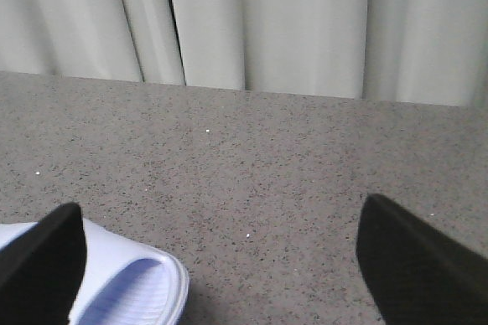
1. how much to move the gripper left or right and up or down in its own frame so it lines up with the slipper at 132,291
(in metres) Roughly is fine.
0.06 left and 0.13 down
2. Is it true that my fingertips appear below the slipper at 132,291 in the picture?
no
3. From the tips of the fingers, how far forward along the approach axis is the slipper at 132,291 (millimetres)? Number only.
116
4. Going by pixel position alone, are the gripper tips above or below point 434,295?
above
